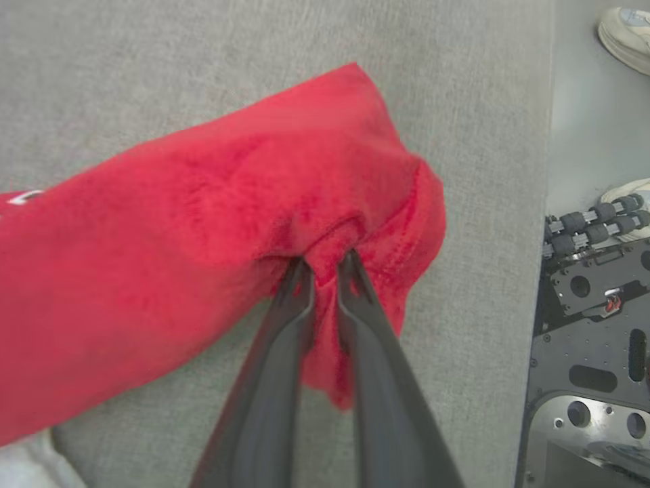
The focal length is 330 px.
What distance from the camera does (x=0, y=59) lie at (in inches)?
5.78

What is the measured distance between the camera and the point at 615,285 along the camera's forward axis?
1.229 feet

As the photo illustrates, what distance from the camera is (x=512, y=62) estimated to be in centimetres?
20.0

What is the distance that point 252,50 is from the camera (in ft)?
0.549

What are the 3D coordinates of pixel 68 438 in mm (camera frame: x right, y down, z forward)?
(-97, 74, 120)

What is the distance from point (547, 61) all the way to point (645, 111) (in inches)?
24.02

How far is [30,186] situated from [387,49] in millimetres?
191

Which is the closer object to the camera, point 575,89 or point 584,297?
point 584,297

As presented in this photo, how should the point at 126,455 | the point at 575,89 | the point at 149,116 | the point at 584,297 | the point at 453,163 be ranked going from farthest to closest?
1. the point at 575,89
2. the point at 584,297
3. the point at 453,163
4. the point at 149,116
5. the point at 126,455

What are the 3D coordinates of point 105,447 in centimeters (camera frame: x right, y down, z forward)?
(-8.2, 7.7, 12.0)

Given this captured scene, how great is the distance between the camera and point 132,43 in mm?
157

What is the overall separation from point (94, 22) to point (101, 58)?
0.98 inches

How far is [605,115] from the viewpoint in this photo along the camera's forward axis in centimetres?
57.8

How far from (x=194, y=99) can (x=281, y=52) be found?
5.3 cm

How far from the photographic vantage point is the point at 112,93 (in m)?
0.150

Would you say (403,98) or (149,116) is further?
(403,98)

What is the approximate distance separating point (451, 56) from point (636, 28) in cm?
73.9

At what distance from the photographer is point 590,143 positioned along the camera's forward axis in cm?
55.7

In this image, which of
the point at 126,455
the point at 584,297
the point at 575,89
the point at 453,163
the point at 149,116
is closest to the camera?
the point at 126,455

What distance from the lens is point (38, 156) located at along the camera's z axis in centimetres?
13.8

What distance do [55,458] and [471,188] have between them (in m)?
0.218

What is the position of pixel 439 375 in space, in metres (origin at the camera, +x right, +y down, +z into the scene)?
(0.052, 0.060, 0.153)
